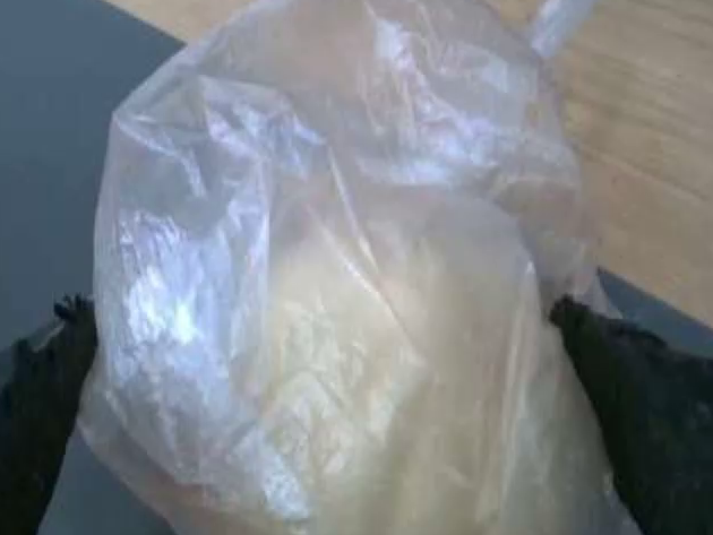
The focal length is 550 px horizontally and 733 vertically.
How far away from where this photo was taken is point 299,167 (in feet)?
0.328

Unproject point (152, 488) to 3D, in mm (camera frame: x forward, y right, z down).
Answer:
(98, -38, 31)

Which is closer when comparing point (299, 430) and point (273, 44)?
point (299, 430)

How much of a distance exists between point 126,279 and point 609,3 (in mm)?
215

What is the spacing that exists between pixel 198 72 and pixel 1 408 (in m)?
0.062

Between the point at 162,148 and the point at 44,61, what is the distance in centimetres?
13.8

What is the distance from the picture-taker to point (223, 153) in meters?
0.103

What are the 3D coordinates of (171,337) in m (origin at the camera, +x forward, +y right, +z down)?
(0.094, -0.033, 0.009)

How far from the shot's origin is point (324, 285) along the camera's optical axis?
0.300 ft

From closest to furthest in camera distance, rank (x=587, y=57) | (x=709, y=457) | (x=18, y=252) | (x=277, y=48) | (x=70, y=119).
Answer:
(x=709, y=457) → (x=277, y=48) → (x=18, y=252) → (x=70, y=119) → (x=587, y=57)

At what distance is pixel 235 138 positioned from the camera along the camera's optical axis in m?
0.104

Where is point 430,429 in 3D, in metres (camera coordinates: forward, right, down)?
(0.088, 0.012, 0.019)

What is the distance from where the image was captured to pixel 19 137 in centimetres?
18.5

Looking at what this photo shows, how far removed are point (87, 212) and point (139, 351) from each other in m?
0.091

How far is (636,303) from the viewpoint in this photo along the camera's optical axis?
0.163 m

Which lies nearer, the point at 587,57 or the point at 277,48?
the point at 277,48

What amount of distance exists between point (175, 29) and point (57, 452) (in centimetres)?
16.2

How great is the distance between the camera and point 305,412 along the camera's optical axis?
88 millimetres

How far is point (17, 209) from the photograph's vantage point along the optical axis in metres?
0.169

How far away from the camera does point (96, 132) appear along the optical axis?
0.617 feet

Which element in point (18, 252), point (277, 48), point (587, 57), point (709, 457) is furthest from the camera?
point (587, 57)

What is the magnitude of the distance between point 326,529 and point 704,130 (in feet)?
0.589
